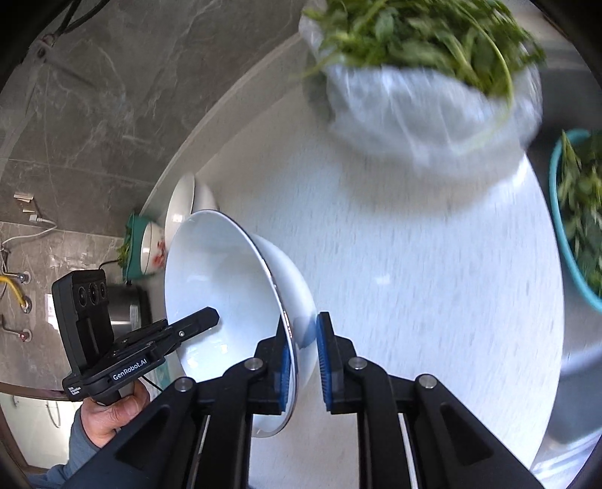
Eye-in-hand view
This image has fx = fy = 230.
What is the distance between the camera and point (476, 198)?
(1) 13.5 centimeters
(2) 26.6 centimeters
1
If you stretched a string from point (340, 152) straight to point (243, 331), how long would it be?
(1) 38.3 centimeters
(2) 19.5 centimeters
2
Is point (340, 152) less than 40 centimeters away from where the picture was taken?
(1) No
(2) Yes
2
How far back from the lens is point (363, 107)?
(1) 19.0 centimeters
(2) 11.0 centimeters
2
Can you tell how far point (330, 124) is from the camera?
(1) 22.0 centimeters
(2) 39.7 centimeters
1
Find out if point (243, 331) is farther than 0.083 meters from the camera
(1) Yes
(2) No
1
